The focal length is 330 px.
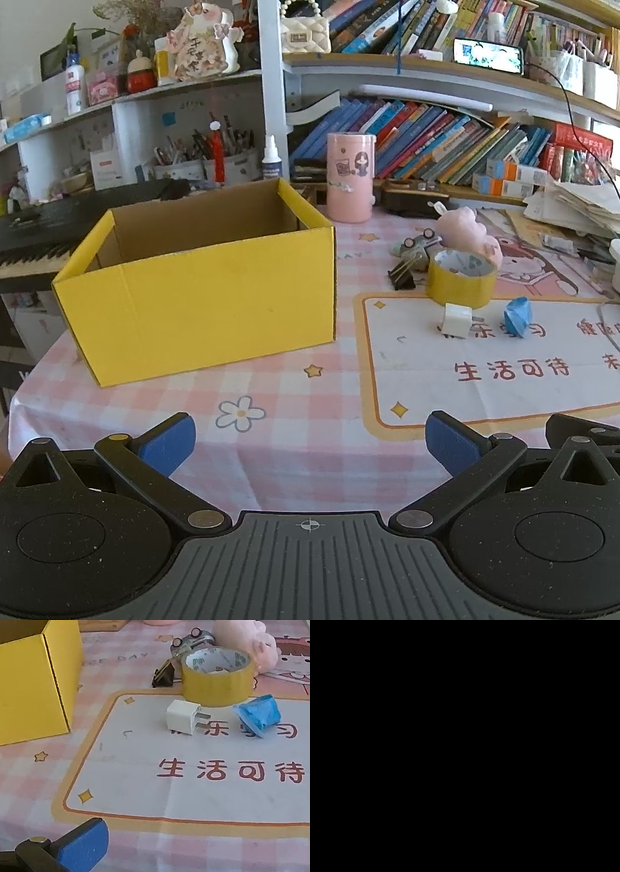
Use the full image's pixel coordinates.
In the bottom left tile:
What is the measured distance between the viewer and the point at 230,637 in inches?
16.03

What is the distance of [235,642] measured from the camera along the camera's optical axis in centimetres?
40.4

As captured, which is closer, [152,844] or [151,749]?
[152,844]

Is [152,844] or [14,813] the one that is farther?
[14,813]

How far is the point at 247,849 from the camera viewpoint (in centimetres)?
22.7

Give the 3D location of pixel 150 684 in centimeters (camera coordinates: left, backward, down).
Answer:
(0.7, -42.6, -8.0)

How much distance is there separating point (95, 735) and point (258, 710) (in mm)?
172

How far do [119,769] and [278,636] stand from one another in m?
0.400

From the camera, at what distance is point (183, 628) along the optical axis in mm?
585

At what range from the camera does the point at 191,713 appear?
1.052 ft

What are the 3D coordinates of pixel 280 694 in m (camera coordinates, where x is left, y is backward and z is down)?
(-0.153, -0.380, -0.064)

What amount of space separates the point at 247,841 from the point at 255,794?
1.88 inches

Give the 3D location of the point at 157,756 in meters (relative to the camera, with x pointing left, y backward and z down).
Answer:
(-0.003, -0.316, 0.010)

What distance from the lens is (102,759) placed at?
0.322 m

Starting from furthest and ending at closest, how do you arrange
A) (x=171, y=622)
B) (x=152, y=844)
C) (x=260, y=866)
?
(x=171, y=622) > (x=152, y=844) > (x=260, y=866)

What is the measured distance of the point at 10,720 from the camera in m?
0.335

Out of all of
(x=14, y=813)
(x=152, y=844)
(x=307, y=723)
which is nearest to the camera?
(x=152, y=844)

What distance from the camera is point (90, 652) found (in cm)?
53.6

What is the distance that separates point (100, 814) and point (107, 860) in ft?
0.127

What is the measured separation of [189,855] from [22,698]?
0.742 feet

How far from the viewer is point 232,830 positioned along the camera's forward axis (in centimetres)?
24.1

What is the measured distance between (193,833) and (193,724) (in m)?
0.122

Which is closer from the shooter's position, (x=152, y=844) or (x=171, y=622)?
(x=152, y=844)
